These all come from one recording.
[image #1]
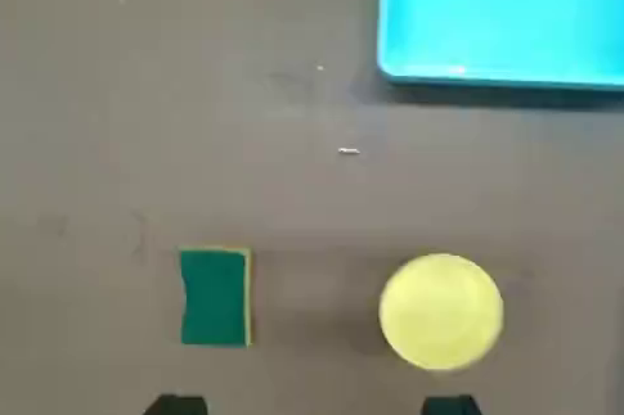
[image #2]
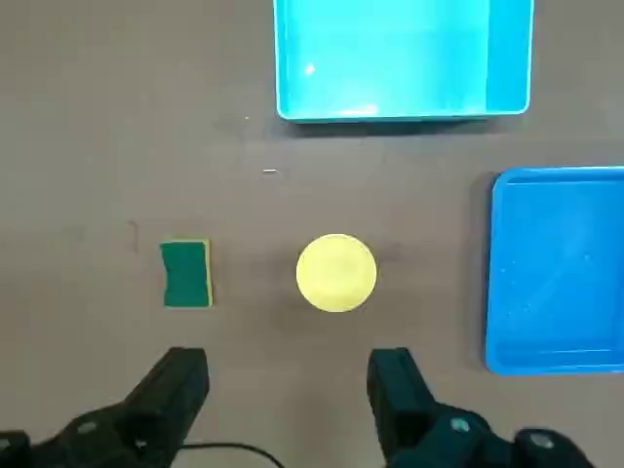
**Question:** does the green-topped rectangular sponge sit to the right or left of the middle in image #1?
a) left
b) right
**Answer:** a

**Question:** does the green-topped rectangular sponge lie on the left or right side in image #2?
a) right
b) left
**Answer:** b

